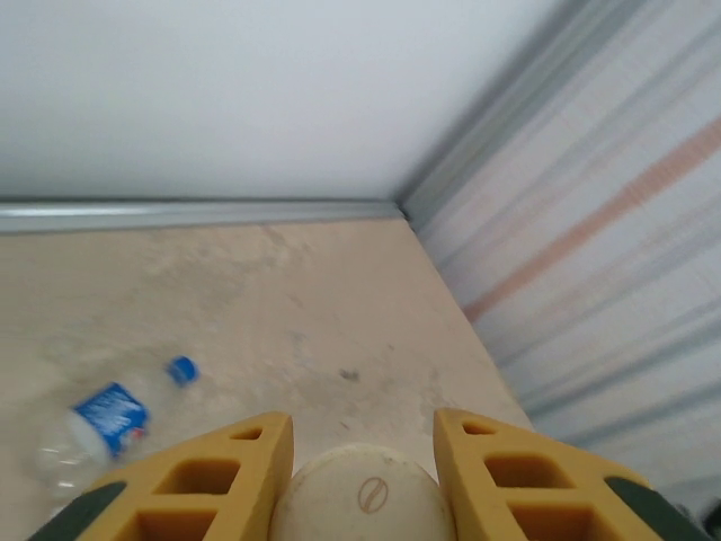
Is pixel (403, 145) farther from the camera than pixel (81, 234)?
A) Yes B) No
-> A
Camera-to-pixel (580, 418) range?
A) 36.5 centimetres B) 77.0 centimetres
-> B
How far away from the viewer does pixel (304, 461) sit?
A) 29.3 centimetres B) 50.6 centimetres
-> B
What depth does the camera see pixel (457, 457) at?
A) 11.1 centimetres B) 7.3 centimetres
-> B
Depth to pixel (195, 40), please.
A) 49.0 centimetres B) 84.7 centimetres
-> A
Camera distance of pixel (418, 507)?
A) 7.4 centimetres B) 11.8 centimetres C) 18.8 centimetres D) 30.1 centimetres
-> A
Tell me the distance between pixel (195, 40) and pixel (457, 457).
A) 100.6 centimetres B) 54.4 centimetres
-> B
